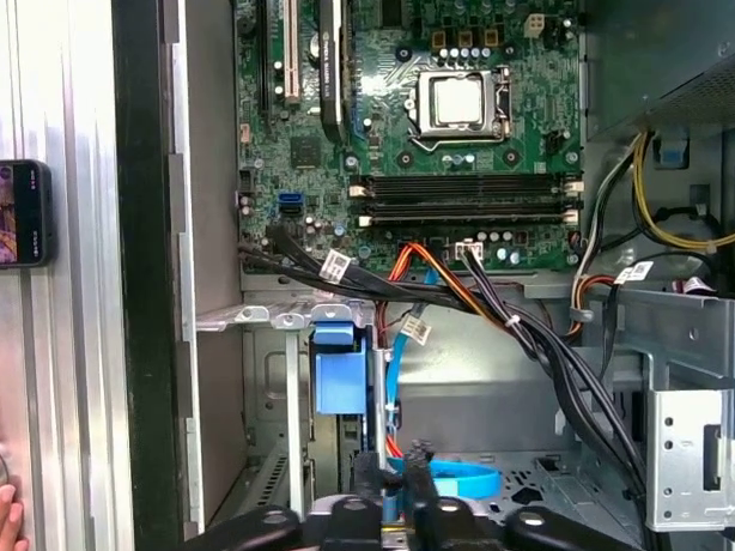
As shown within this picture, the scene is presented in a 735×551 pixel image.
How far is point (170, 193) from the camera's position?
19.0cm

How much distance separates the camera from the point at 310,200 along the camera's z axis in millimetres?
340

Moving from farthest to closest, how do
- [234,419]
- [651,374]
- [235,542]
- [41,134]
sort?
[41,134] → [234,419] → [651,374] → [235,542]

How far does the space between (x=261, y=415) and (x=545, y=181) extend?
0.888 ft

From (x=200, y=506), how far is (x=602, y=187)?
12.61 inches

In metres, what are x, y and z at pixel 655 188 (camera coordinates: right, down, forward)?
(0.214, -0.064, 0.351)

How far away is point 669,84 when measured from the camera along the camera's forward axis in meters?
0.252

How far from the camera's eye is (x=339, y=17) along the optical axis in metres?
0.273

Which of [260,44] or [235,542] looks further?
[260,44]

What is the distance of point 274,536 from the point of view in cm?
9.6

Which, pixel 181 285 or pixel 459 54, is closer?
pixel 181 285

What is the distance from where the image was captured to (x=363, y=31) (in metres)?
0.342

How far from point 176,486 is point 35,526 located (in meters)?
0.286

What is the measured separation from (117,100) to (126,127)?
0.037 feet

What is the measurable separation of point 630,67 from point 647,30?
0.074 ft

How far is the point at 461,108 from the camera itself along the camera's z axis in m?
0.337

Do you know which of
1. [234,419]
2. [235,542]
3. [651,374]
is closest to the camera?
[235,542]

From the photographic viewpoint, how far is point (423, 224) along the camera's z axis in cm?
33.4

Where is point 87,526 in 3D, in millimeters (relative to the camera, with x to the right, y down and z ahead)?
(-224, 201, 370)

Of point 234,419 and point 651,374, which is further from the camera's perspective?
point 234,419

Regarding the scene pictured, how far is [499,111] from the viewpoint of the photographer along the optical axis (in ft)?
1.108

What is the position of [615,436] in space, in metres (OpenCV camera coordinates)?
(0.131, 0.085, 0.246)

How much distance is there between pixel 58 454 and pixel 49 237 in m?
0.172
